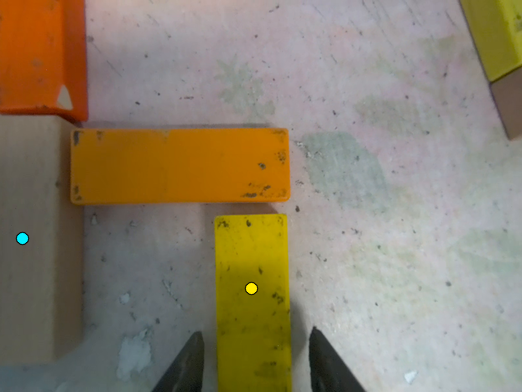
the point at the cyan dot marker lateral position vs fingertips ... 87 mm to the left.
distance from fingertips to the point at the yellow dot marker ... 25 mm.
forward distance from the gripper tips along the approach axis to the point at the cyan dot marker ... 6 mm.
